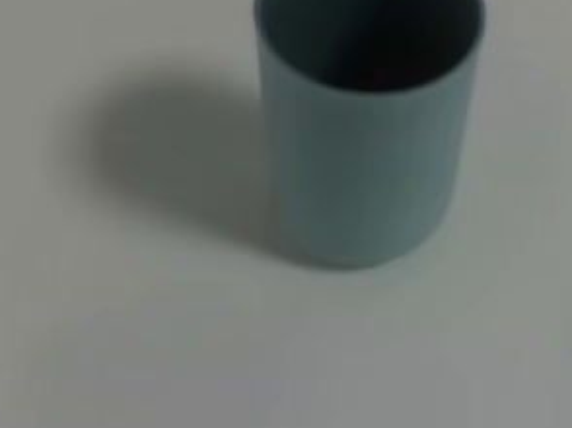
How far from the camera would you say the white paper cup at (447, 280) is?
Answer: I can't spot any white paper cup.
